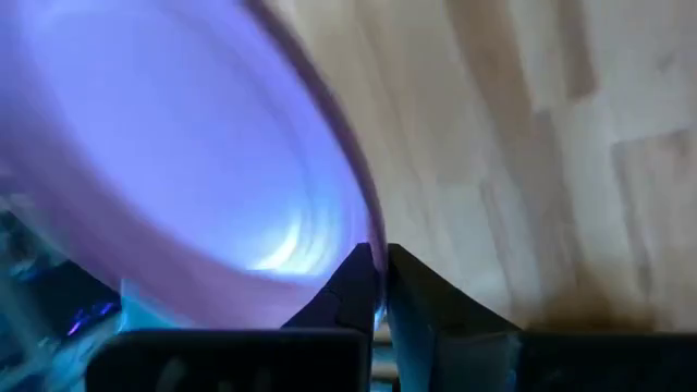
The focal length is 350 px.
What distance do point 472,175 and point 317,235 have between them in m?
0.224

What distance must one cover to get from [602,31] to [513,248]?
184 millimetres

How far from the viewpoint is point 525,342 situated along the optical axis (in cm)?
3.7

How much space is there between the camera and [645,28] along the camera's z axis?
0.233 metres

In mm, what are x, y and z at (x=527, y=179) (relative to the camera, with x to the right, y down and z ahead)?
(150, -17, 298)

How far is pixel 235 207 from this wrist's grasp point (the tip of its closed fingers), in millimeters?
71

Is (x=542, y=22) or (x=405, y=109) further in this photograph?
(x=405, y=109)

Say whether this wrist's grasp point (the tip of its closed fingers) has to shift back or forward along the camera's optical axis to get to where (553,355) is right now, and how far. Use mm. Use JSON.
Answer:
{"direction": "back", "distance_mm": 74}

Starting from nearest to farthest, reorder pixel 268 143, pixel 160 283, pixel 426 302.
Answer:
pixel 426 302
pixel 268 143
pixel 160 283

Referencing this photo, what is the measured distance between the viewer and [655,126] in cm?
24.8

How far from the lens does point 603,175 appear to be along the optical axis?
0.272m

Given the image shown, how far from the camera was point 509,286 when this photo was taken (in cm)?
33.8

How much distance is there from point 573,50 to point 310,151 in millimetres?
242

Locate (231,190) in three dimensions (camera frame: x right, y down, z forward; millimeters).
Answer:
(-48, -4, 143)

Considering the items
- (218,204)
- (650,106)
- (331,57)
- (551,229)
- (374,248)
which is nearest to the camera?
(374,248)

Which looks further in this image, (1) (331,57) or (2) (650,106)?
(1) (331,57)

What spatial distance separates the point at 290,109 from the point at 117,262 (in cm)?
12.9

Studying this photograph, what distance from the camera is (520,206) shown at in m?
0.308

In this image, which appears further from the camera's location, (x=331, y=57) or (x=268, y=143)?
(x=331, y=57)

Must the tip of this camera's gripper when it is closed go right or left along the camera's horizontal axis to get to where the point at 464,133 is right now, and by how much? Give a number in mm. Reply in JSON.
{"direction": "right", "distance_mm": 90}

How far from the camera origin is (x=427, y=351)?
65 millimetres

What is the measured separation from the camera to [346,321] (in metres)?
0.061

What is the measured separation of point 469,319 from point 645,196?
28.7 centimetres

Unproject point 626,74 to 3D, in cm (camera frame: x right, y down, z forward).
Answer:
(19.4, -8.8, 24.5)

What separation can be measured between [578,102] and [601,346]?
0.285 meters

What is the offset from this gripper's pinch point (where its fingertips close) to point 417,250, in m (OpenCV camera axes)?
(0.060, 0.035, 0.262)

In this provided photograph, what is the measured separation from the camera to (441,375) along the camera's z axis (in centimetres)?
5.9
